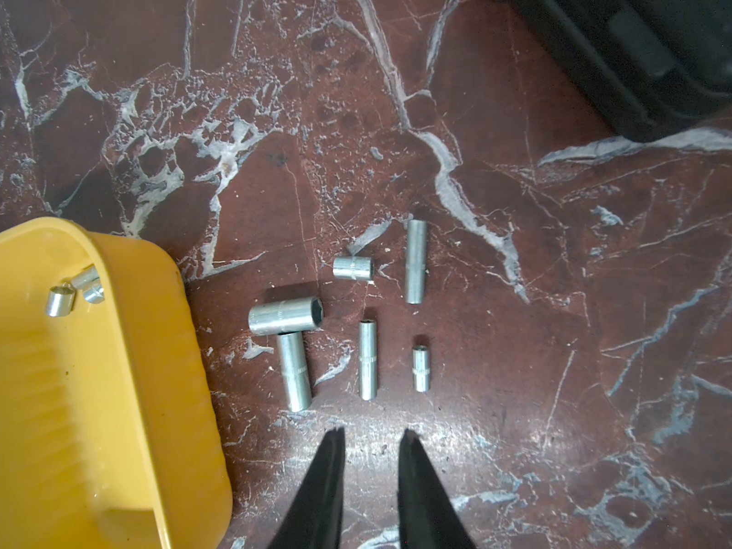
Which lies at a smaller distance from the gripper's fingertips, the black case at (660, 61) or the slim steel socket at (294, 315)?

slim steel socket

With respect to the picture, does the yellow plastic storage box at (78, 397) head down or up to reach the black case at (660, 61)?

up

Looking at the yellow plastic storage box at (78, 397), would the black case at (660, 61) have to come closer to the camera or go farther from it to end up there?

farther

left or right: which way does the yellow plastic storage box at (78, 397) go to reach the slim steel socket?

right

